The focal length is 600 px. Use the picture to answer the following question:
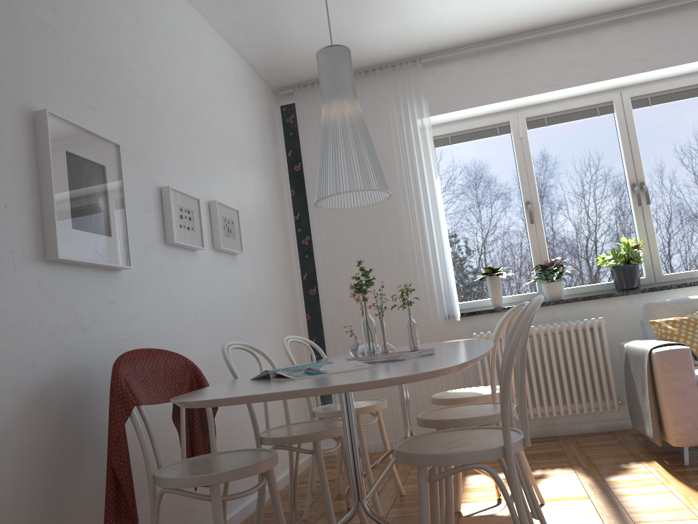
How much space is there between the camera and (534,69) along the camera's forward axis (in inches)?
176

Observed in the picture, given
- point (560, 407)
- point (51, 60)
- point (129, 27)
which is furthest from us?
point (560, 407)

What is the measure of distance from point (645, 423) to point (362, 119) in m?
2.42

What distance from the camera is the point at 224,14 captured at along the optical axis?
12.1 ft

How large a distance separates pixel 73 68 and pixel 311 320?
276cm

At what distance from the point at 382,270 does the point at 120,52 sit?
7.95 feet

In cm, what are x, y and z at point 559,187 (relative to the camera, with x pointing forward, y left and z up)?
(461, -160, 65)

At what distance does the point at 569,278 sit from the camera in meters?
4.54

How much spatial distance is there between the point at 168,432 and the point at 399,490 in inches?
51.4

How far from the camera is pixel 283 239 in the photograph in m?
4.56

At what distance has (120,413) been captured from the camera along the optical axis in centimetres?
194

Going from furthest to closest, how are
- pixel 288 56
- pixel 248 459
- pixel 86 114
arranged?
1. pixel 288 56
2. pixel 86 114
3. pixel 248 459

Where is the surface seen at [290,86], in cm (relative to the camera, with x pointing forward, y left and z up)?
(485, 47, 149)

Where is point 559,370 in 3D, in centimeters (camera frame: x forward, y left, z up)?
(427, -149, -69)

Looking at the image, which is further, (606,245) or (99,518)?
(606,245)

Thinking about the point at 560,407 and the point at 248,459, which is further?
the point at 560,407

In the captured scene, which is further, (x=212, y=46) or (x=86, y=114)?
(x=212, y=46)

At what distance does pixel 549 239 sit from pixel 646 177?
0.82m

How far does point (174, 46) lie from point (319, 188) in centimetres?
159

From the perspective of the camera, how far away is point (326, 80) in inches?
89.3

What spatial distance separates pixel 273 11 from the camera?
3.72 meters

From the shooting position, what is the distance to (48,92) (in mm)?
2177

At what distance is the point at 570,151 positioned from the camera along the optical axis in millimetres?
4606
